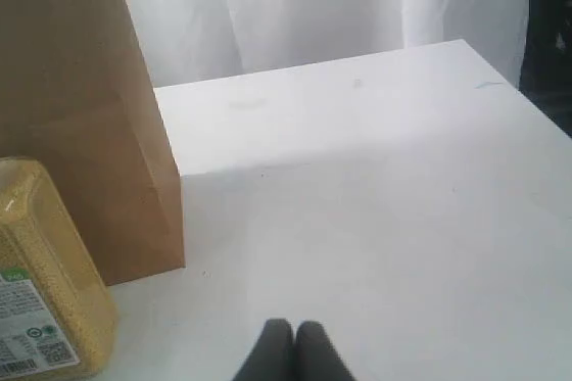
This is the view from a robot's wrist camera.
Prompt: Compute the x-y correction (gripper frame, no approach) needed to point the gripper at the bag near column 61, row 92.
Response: 13.0 cm left / 4.1 cm up

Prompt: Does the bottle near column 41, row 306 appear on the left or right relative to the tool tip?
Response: left

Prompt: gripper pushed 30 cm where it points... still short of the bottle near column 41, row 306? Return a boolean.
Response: false

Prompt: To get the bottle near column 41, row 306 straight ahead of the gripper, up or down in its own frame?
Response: down

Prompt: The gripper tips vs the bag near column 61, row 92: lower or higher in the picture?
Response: lower

